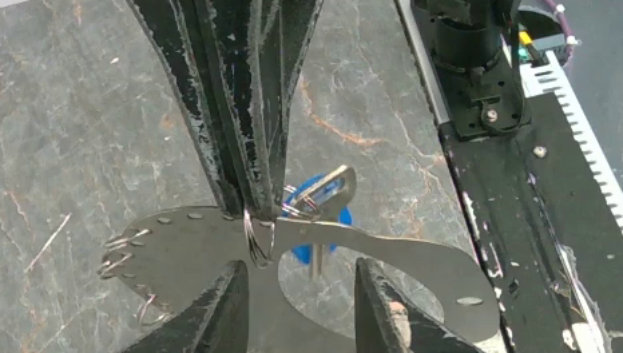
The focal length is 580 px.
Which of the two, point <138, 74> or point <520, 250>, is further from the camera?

point <138, 74>

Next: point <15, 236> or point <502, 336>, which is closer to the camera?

point <502, 336>

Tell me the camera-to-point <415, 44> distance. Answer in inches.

24

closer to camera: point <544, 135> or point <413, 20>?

point <544, 135>

